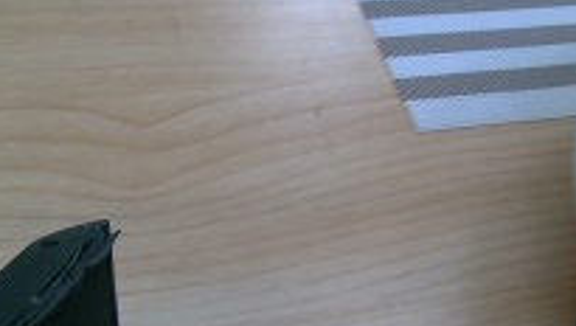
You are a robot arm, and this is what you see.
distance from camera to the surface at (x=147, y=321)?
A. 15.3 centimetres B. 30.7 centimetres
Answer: A
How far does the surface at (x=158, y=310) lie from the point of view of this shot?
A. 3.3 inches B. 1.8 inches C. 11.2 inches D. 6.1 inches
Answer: D
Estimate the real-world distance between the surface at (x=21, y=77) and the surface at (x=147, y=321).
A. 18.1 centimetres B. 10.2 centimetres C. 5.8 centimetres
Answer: B
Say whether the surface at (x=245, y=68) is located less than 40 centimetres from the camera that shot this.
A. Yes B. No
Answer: A
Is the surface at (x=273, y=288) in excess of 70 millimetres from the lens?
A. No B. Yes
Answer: B
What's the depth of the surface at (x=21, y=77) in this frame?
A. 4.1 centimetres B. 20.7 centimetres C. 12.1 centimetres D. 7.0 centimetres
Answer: B
